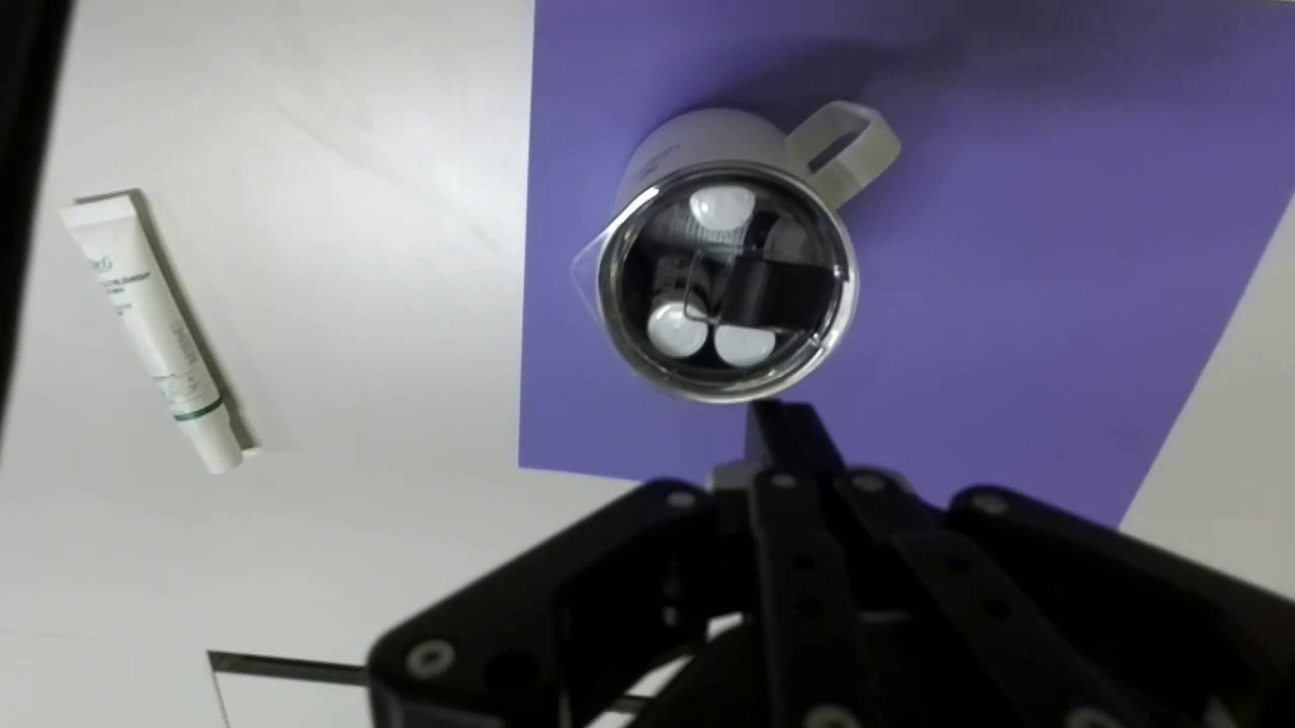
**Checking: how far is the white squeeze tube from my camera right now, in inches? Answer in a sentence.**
That's 13.3 inches.

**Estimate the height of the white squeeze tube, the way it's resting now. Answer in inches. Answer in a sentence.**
I'd say 0.8 inches.

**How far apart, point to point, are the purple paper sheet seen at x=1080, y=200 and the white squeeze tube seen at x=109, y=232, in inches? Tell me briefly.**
17.0 inches

